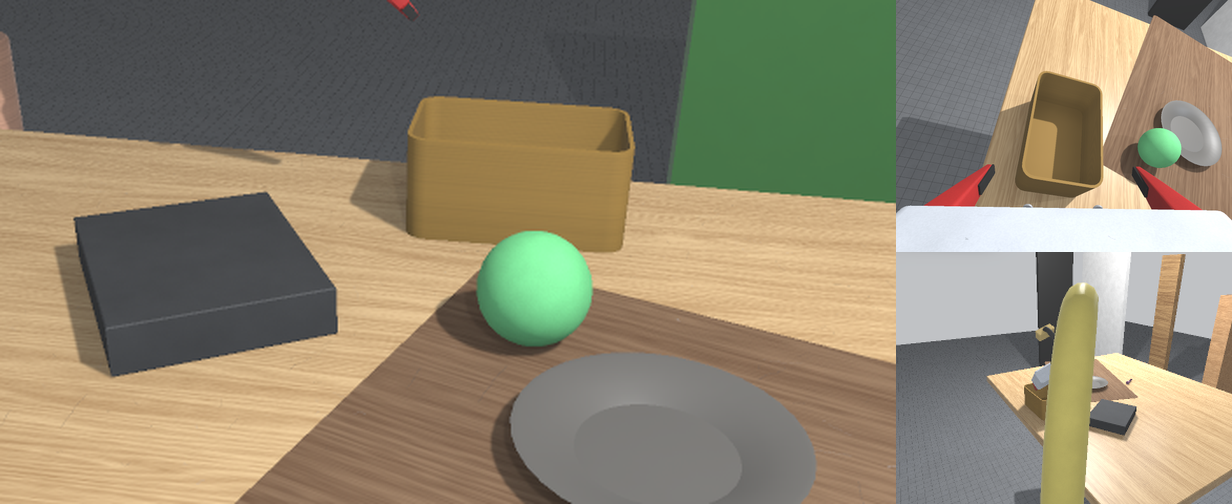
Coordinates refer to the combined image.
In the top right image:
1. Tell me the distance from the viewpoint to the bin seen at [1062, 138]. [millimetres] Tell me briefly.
338 mm, roughly.
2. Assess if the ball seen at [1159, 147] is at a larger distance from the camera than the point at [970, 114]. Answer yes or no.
no
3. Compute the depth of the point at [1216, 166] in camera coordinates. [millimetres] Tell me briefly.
It's roughly 420 mm from the lens.
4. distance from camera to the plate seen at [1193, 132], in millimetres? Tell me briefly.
Roughly 437 mm from the viewpoint.
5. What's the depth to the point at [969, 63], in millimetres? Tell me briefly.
Close to 1188 mm.
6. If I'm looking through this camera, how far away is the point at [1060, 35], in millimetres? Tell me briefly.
Depth: 454 mm.
